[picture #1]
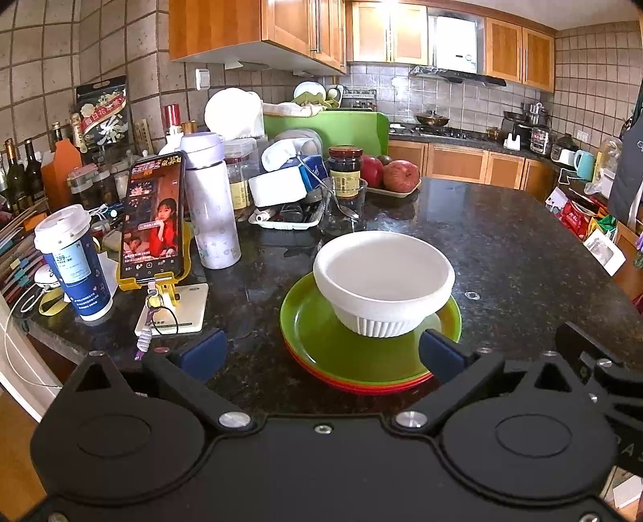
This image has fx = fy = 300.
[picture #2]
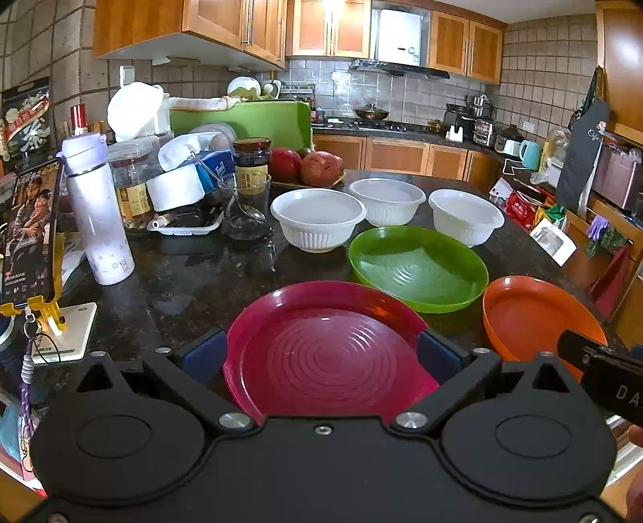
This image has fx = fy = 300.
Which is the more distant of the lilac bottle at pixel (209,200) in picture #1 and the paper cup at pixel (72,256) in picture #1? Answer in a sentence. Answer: Between the lilac bottle at pixel (209,200) in picture #1 and the paper cup at pixel (72,256) in picture #1, the one lying at greater depth is the lilac bottle.
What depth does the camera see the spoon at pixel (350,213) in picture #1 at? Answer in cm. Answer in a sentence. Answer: The spoon at pixel (350,213) in picture #1 appears at a camera distance of 50.2 centimeters.
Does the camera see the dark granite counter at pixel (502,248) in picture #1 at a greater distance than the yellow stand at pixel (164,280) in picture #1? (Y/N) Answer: Y.
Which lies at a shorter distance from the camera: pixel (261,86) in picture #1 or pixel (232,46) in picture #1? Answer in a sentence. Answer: Of pixel (232,46) in picture #1 and pixel (261,86) in picture #1, the one nearer the lens is pixel (232,46) in picture #1.
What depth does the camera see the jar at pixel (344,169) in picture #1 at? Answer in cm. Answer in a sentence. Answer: The distance from the camera to the jar at pixel (344,169) in picture #1 is 52.4 centimeters.
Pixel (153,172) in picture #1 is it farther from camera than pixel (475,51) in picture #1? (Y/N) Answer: N.
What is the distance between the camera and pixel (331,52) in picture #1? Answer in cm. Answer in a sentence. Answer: The camera depth at pixel (331,52) in picture #1 is 159.6 centimeters.
